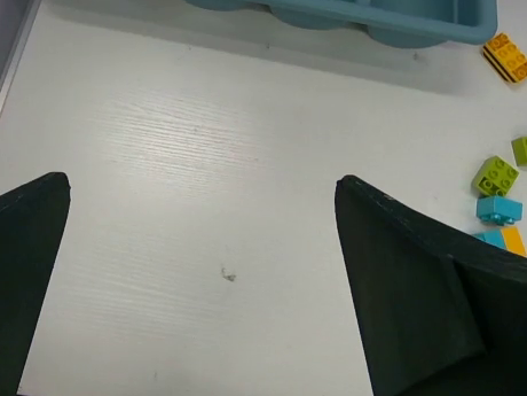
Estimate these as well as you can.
[request] Does the lime green brick at 496,177 surpass 8 centimeters in width? (Y/N)
[reply] N
[request] Checking: how far is the lime green brick at 496,177 from my camera right now? Tell me briefly.
[reply] It's roughly 49 centimeters from the lens.
